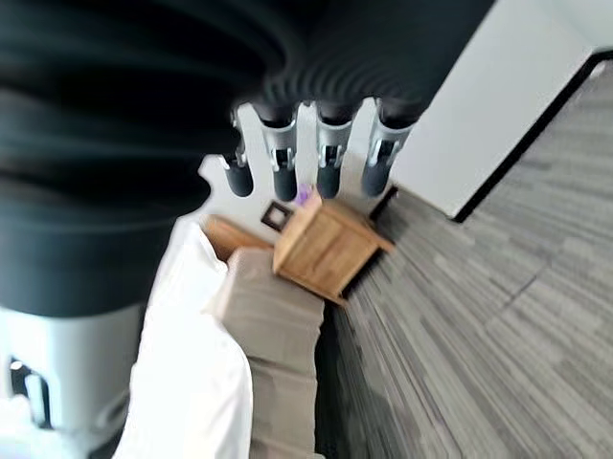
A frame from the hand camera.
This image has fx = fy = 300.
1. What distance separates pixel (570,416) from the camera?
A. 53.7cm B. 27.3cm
A
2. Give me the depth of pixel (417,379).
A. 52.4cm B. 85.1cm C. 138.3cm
B
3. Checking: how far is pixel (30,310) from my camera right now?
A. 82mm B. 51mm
A
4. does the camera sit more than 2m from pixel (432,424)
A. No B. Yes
A
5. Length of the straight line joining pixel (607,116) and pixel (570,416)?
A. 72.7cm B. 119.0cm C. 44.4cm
A
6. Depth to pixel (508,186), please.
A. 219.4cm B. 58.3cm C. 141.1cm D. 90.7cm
D
